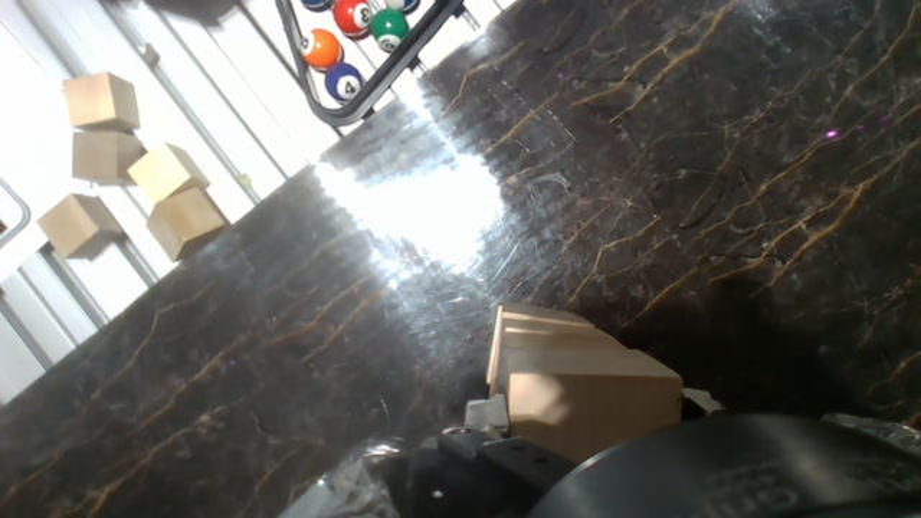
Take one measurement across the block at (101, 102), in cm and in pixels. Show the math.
Real size: about 3.4 cm
Edges: (101, 74), (101, 128)
Size in pixels = 128 - 74 = 54 px
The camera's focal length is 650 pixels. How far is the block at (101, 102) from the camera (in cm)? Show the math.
Depth = focal length * real size / size in pixels = 650 * 3.4 / 54 = 40.9 cm
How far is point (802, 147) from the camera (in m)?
0.429
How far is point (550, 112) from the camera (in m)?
0.432
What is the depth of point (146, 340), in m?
0.436
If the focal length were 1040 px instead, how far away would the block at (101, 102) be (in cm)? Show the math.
Depth = focal length * real size / size in pixels = 1040 * 3.4 / 54 = 65.5 cm
